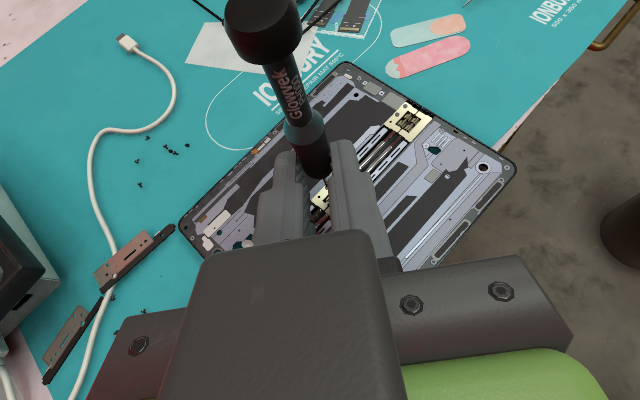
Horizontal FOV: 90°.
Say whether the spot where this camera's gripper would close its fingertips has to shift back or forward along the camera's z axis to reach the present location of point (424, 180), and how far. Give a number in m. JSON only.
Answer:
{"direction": "forward", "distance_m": 0.024}

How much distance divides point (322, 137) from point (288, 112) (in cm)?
2.2

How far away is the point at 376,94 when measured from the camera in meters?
0.207

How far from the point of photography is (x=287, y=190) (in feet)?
0.411

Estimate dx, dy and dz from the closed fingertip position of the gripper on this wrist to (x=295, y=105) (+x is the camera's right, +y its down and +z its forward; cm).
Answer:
(-0.8, -1.6, -5.1)

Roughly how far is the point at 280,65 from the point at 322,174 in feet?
0.229

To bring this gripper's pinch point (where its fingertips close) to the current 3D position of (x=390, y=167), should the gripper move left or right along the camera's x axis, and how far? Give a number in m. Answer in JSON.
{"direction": "right", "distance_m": 0.041}

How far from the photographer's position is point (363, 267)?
0.162 ft

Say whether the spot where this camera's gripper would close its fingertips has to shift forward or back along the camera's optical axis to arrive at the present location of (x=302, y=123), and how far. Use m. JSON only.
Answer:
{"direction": "back", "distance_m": 0.041}

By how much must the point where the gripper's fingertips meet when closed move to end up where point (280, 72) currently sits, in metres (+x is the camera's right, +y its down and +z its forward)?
(-0.011, -0.021, -0.066)

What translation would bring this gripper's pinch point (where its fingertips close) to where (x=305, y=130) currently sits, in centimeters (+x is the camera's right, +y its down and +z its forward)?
(-0.5, -1.1, -3.8)

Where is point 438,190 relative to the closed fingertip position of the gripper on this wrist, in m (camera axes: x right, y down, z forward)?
(0.066, 0.009, 0.021)

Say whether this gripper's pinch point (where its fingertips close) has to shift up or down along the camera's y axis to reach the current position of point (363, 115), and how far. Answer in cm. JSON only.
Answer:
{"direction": "up", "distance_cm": 3.8}

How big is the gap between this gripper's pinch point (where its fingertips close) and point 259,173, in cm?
5.8

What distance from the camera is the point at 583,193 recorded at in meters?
0.892

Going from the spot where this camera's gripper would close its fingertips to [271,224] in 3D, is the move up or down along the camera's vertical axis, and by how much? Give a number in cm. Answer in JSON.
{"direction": "down", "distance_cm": 2.3}

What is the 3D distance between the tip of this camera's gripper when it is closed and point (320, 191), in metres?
0.034

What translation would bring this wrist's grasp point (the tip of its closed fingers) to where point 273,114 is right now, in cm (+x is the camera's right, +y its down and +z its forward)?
(-3.2, -4.4, 6.5)

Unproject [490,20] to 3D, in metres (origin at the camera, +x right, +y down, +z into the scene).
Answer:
(0.115, -0.121, 0.219)
